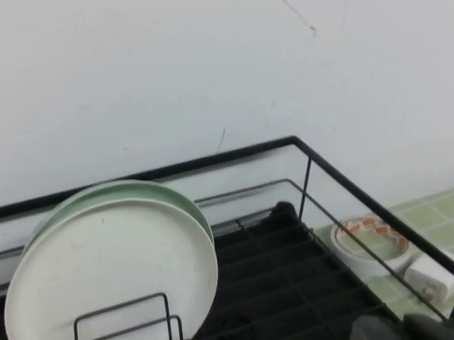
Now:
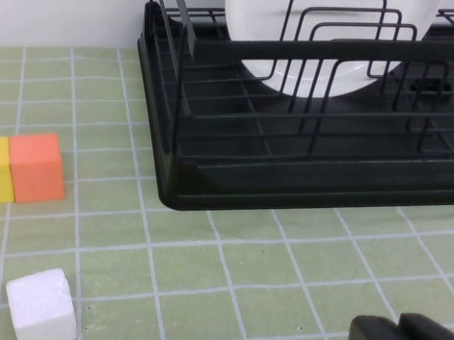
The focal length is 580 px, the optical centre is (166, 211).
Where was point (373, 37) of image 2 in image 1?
[167, 314]
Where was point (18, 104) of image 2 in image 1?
out of view
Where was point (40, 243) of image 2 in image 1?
out of view
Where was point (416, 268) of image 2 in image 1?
out of view
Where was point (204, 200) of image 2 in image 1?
out of view
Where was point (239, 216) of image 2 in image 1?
out of view
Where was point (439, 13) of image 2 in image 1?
[232, 228]
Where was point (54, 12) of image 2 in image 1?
out of view
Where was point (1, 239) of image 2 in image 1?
out of view
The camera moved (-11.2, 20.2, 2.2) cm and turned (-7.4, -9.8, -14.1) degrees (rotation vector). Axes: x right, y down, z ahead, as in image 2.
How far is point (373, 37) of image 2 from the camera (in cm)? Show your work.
Same point in image 1: (167, 314)
Lens distortion: small
With the camera's turn undone = (167, 314) rotated by (7.4, 9.8, 14.1) degrees = (250, 249)
Parallax in y = 249 − 37 = 212 px
Pixels from centre = 249 − 211 = 38 px
Depth = (focal length × move down − pixels from centre × move ahead) ÷ parallax = (580 × 20.2 − 38 × 2.2) ÷ 212 = (11716 − 83.6) ÷ 212 = 11632.4 ÷ 212 = 54.9 cm
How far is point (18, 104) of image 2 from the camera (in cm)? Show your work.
Same point in image 1: out of view, so can't triangulate
Depth by eye ≈ 57.0 cm
